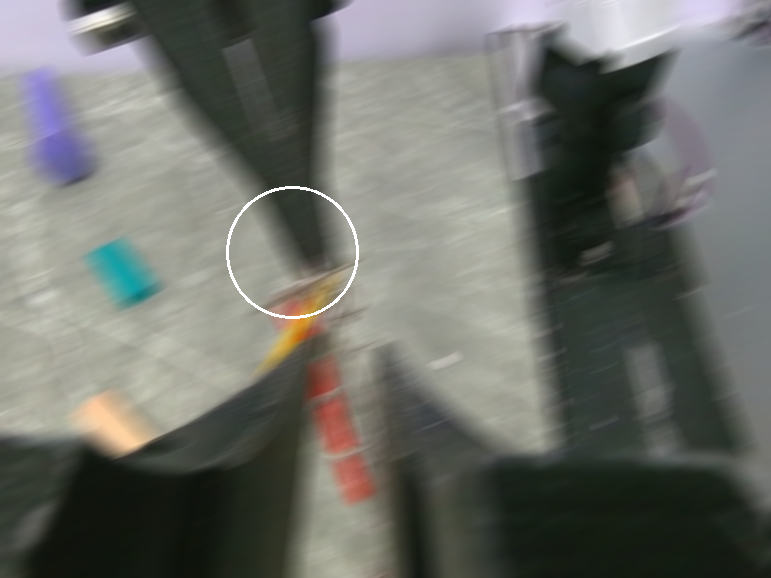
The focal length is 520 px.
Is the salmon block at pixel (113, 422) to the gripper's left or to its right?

Left.

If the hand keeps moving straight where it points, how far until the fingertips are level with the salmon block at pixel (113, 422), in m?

0.082 m.

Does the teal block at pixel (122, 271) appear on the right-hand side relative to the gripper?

No.

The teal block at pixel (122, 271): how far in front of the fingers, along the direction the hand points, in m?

0.224 m.

